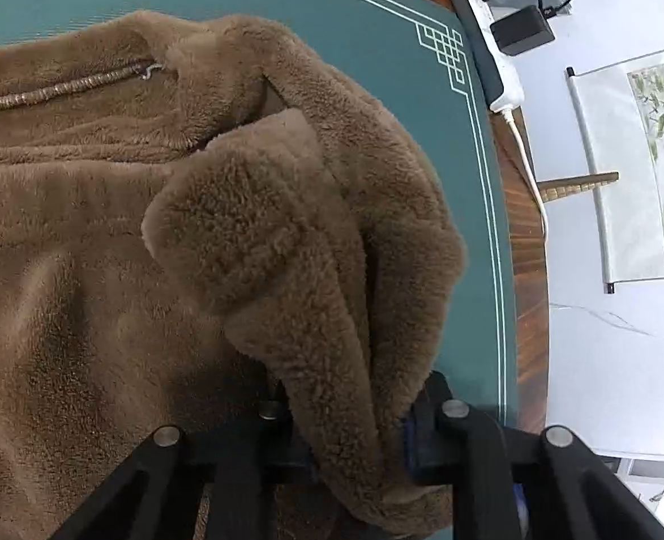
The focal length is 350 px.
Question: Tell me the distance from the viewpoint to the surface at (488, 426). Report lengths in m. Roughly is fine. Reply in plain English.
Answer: The surface at (488, 426) has a depth from the camera of 0.07 m.

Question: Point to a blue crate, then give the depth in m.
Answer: This image doesn't seem to have a blue crate in it.

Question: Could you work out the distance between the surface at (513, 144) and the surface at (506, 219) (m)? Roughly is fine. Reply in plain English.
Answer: Between the surface at (513, 144) and the surface at (506, 219), the distance is 0.11 m.

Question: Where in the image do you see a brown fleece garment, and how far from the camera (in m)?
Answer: (85, 276), 0.11 m

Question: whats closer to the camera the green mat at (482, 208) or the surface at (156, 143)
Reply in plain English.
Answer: In this photo, of the green mat at (482, 208) and the surface at (156, 143), the one closer to the camera is the surface at (156, 143).

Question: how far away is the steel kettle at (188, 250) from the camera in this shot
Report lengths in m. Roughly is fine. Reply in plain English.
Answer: I don't see the steel kettle anywhere in the frame.

